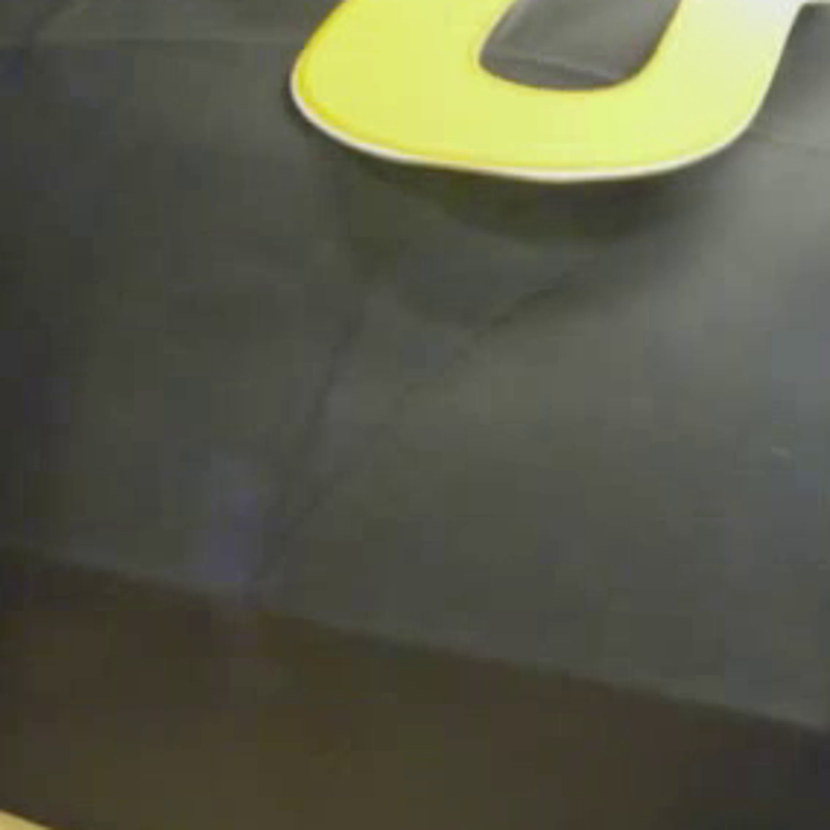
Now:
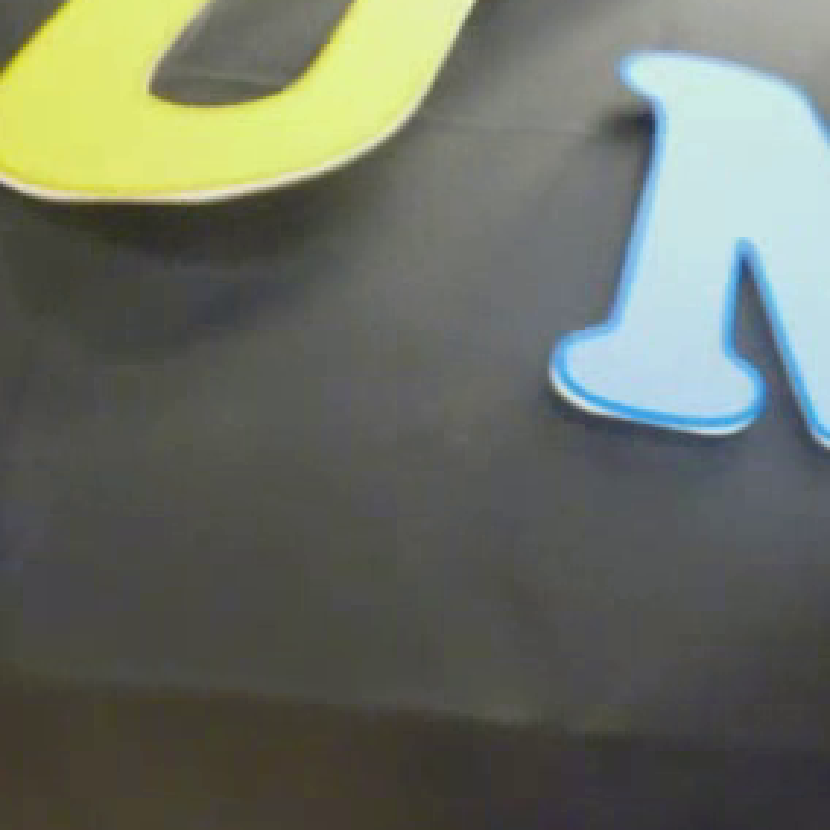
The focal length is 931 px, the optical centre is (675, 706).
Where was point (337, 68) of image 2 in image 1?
[669, 70]
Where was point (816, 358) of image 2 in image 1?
out of view
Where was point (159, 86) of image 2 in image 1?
[489, 63]
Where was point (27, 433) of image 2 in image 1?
[342, 388]
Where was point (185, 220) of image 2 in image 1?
[519, 197]
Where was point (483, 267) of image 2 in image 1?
[803, 281]
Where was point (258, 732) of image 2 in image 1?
[554, 710]
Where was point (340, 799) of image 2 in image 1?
[626, 785]
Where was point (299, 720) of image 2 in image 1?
[598, 703]
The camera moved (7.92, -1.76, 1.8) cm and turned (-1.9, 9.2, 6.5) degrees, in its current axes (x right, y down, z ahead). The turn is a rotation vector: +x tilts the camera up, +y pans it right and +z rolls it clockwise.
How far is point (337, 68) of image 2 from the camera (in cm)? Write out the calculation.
Match in image 1: (669, 70)
Lens distortion: too large to triangulate
Depth: about 42.3 cm
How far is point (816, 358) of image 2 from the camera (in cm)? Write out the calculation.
Match in image 1: out of view, so can't triangulate
Depth: about 54.1 cm
